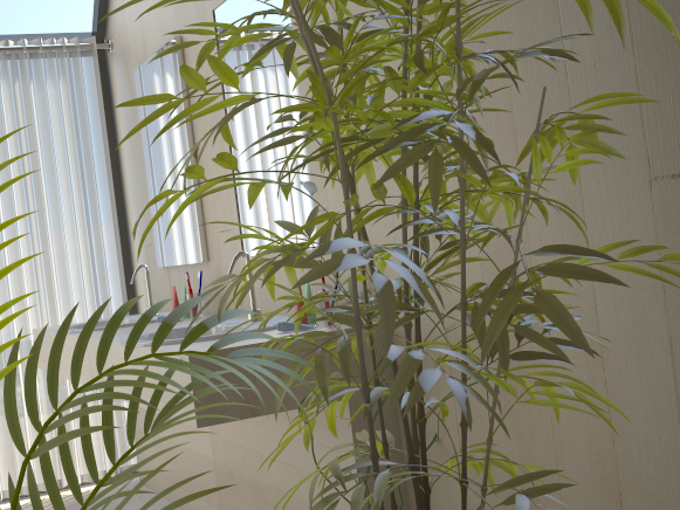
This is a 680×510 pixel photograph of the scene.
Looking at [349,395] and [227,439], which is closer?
[349,395]

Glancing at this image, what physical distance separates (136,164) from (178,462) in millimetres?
1406

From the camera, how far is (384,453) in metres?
1.52

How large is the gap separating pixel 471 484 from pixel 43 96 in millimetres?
3156

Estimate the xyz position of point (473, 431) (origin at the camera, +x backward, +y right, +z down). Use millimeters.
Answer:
(-2346, 299, 395)

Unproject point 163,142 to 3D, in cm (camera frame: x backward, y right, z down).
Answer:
(-421, -72, -46)

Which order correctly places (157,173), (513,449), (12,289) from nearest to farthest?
(513,449), (157,173), (12,289)

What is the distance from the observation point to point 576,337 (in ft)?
3.68

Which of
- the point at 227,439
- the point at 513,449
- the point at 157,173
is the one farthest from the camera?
the point at 157,173

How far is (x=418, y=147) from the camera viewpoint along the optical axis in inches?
45.0

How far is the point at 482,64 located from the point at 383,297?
1170mm

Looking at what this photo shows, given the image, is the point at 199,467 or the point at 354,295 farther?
the point at 199,467

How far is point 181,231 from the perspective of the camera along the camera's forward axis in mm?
4119

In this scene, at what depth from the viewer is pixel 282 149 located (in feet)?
10.4

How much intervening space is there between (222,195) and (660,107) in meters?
2.21

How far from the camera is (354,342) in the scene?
1614 millimetres

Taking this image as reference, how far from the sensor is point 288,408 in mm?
2543

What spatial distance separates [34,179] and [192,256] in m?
1.17

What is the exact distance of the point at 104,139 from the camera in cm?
486

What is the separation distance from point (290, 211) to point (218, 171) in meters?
0.64

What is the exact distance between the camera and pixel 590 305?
1.92m

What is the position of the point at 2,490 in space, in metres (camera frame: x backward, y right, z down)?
(-4.65, -1.52, 1.06)

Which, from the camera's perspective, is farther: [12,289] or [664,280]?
[12,289]
